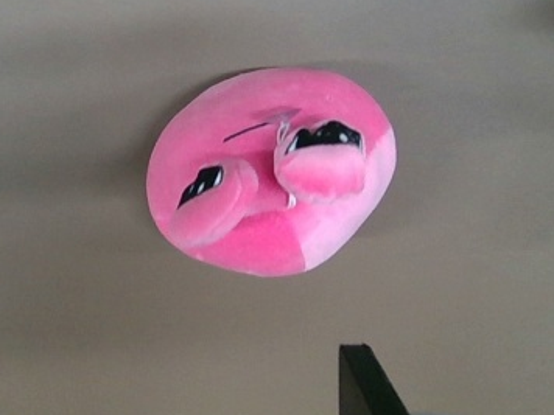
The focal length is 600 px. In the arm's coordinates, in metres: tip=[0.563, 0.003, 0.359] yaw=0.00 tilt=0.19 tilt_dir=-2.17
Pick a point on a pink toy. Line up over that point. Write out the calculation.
Pink toy: at (269, 170)
Going straight down, the gripper lands at: (221, 128)
Offset right in the image ~ 0.032 m
Offset up in the image ~ -0.017 m
Image right, in the arm's axes = (cos(yaw), sin(yaw)) = (cos(0.00), sin(0.00)) = (1.000, 0.000)
Image up, in the arm's axes = (-sin(yaw), cos(yaw)) = (0.000, 1.000)
Move = offset right * image right + offset up * image up = 0.032 * (1.000, 0.000) + (-0.017) * (0.000, 1.000) = (0.032, -0.017) m
Target = tip + move = (0.563, 0.003) + (0.032, -0.017) = (0.595, -0.014) m
Distance to move = sqrt(0.032**2 + (-0.017)**2) = 0.036 m
Lined up to begin with (within 0.02 m)? 0.036 >= 0.02, so no
